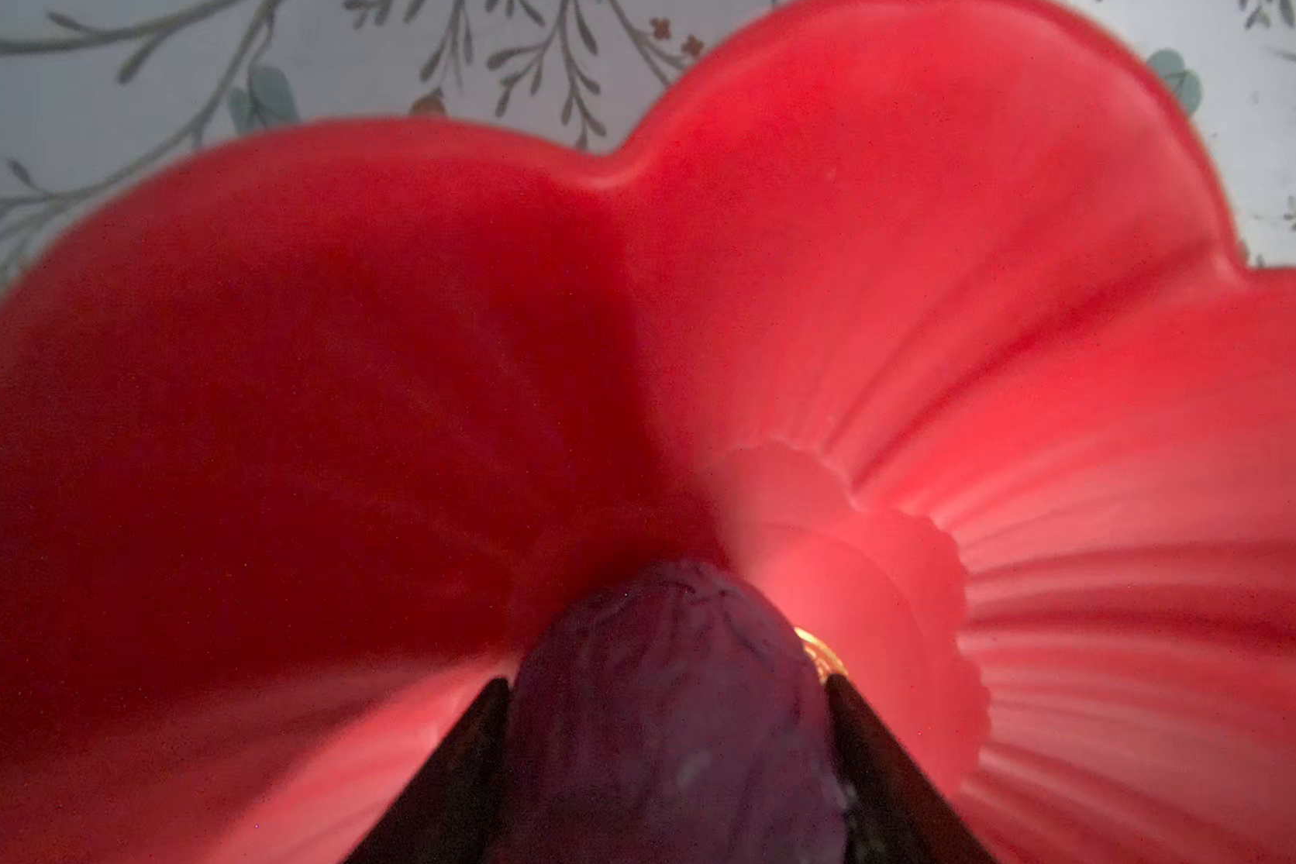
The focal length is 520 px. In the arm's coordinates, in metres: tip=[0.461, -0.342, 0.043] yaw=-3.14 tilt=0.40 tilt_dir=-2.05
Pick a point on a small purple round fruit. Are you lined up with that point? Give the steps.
Small purple round fruit: at (668, 730)
Where the gripper would land: (639, 644)
Offset right in the picture ≈ -0.004 m
Offset up in the picture ≈ 0.016 m (measured in the arm's xy plane; from this camera angle, the point appears below the landing spot)
Picture right, in the arm's axes = (cos(yaw), sin(yaw)) = (cos(-3.14), sin(-3.14)) = (-1.000, -0.002)
Picture up, in the arm's axes = (-sin(yaw), cos(yaw)) = (0.002, -1.000)
Move = offset right × picture right + offset up × picture up = -0.004 × (-1.000, -0.002) + 0.016 × (0.002, -1.000) = (0.004, -0.016) m
Goal = tip + move = (0.461, -0.342) + (0.004, -0.016) = (0.465, -0.358) m
Distance to move = √(0.004² + (-0.016)²) = 0.016 m
Lined up (within 0.02 m)? 0.016 < 0.02, so yes
